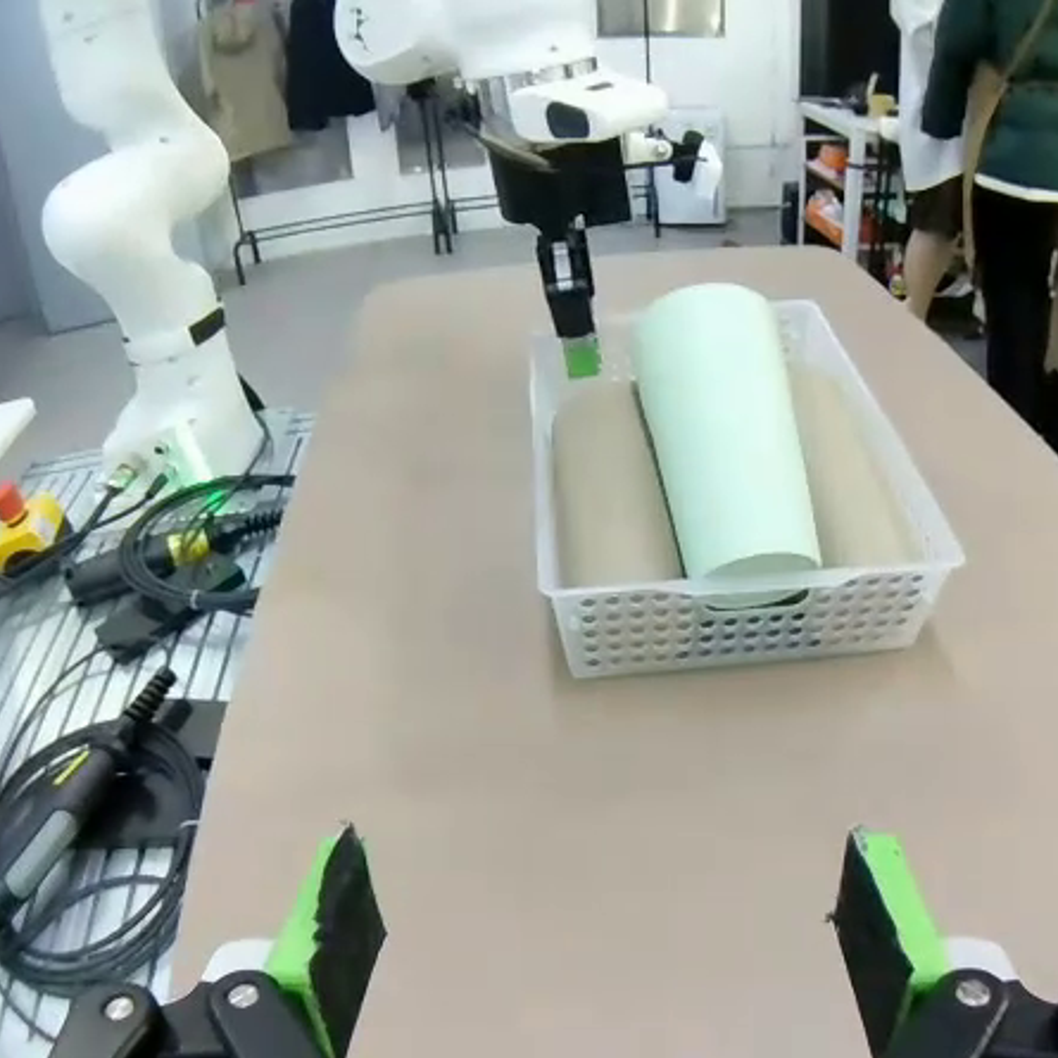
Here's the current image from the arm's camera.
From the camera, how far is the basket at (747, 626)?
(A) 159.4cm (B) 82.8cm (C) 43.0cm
(C)
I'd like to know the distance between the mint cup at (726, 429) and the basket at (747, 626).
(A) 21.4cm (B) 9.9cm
(B)
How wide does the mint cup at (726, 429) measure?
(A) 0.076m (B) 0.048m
(A)
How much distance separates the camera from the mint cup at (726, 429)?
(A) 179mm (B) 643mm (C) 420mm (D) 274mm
(C)
